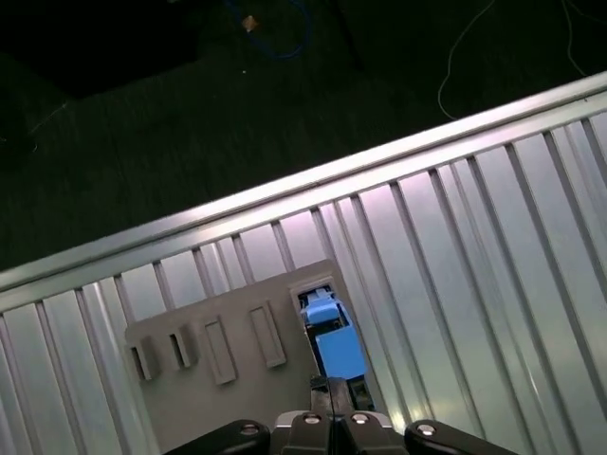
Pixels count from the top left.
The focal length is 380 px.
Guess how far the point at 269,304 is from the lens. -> 13.6 inches
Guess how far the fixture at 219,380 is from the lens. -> 13.0 inches
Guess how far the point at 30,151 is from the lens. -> 45.7 inches
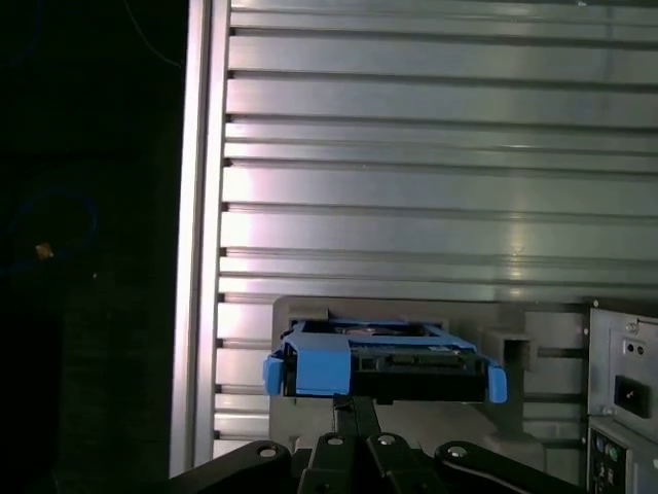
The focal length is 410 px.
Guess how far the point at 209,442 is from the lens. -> 13.8 inches
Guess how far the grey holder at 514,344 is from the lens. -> 13.0 inches
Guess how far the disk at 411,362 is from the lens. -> 8.0 inches
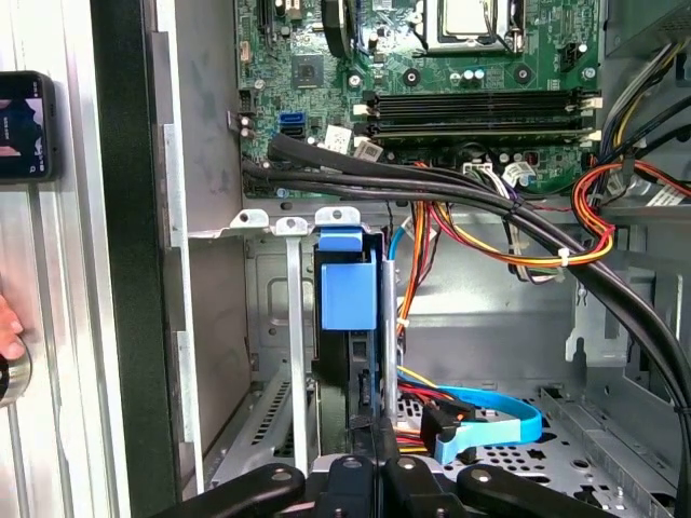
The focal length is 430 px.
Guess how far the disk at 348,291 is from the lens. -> 6.5 inches
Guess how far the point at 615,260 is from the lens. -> 10.5 inches
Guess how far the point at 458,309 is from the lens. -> 12.6 inches
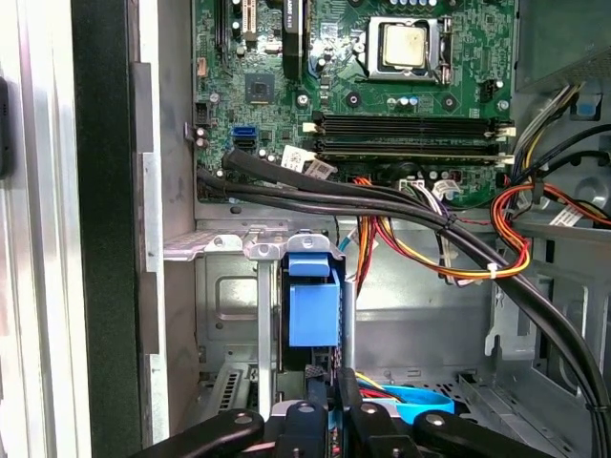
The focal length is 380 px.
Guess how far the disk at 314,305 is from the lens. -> 6.2 inches
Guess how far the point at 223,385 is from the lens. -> 10.8 inches
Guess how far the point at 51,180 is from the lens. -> 11.7 inches
